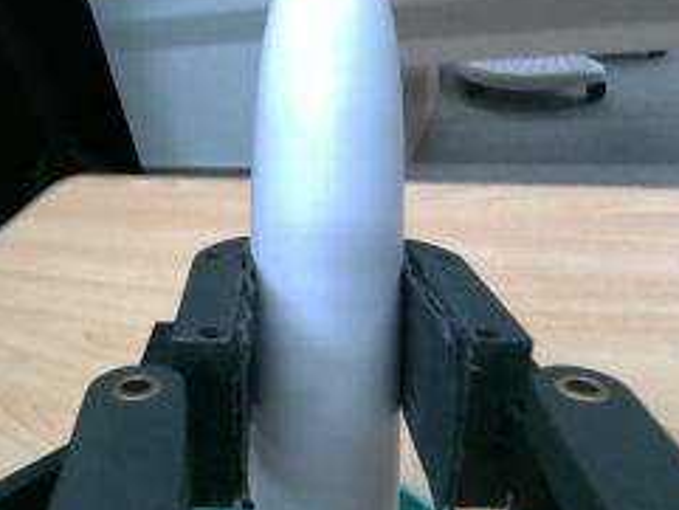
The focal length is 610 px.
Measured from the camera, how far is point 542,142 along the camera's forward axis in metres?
1.621

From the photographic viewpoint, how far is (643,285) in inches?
12.87

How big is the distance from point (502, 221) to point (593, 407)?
33.0 centimetres

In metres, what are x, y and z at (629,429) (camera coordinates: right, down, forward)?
(0.029, 0.018, 0.065)

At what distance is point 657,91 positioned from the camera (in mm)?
1751

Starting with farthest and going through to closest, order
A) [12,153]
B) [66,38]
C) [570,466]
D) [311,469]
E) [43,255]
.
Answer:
[12,153], [66,38], [43,255], [311,469], [570,466]

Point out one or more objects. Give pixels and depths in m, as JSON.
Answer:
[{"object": "toothbrush handle", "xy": [325, 263], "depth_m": 0.089}]

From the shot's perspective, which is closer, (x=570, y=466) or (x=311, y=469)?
(x=570, y=466)

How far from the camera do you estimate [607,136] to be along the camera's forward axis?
1599 mm

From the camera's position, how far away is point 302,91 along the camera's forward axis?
0.297 ft

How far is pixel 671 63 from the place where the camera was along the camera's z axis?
1.881m

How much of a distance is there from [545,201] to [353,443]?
1.112 feet

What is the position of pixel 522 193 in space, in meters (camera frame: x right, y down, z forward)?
(0.117, -0.040, 0.411)

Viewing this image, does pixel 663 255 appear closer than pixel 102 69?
Yes

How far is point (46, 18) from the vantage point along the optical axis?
125.4cm

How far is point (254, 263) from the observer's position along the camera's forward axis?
0.095 m

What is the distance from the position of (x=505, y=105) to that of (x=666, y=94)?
1.329 ft

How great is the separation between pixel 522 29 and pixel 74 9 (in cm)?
92.2
